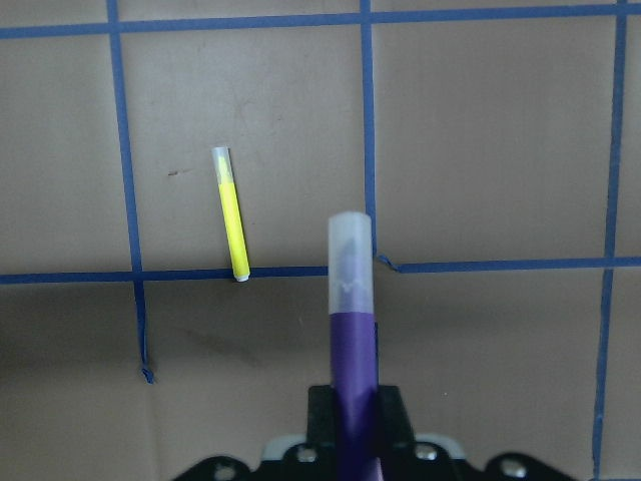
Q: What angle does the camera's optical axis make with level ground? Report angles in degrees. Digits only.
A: 82
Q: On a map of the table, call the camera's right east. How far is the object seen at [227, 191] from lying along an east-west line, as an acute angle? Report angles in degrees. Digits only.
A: 81
